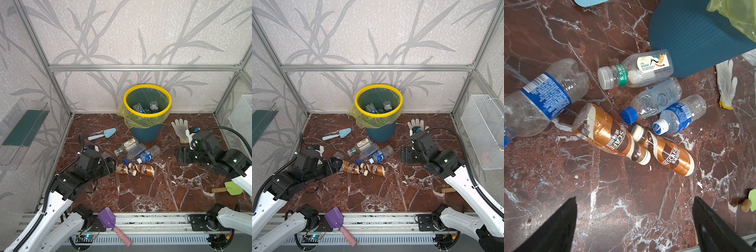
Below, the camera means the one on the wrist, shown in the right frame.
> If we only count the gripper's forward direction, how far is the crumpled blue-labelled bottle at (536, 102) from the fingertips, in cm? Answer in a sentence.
The forward offset of the crumpled blue-labelled bottle at (536, 102) from the gripper's fingertips along the approach axis is 12.4 centimetres.
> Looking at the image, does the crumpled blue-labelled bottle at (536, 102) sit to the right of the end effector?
no
